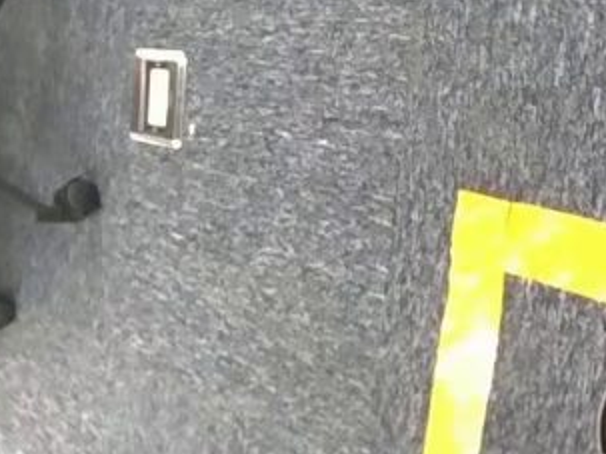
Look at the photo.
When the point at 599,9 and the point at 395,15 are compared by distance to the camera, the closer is the point at 599,9.
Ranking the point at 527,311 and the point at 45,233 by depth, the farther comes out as the point at 45,233.
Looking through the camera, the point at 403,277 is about 52cm away.
